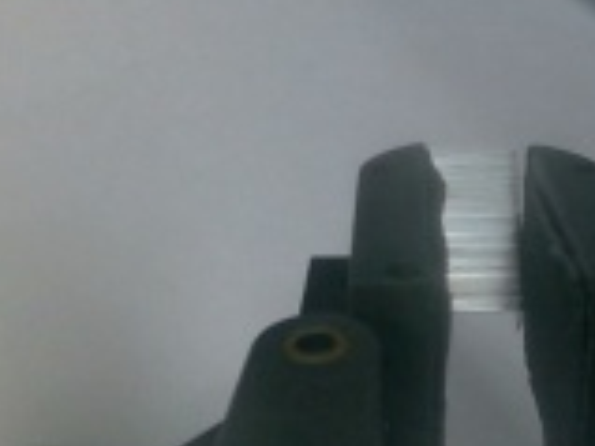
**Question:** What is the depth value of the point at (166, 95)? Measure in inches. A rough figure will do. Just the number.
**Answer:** 7

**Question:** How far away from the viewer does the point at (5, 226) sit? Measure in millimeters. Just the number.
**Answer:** 162

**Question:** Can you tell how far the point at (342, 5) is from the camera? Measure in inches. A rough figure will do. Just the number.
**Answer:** 7

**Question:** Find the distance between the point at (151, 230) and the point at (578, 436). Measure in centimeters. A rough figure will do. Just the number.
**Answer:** 10

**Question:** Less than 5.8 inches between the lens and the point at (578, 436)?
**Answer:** Yes.

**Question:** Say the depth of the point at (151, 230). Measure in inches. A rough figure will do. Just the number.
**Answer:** 6

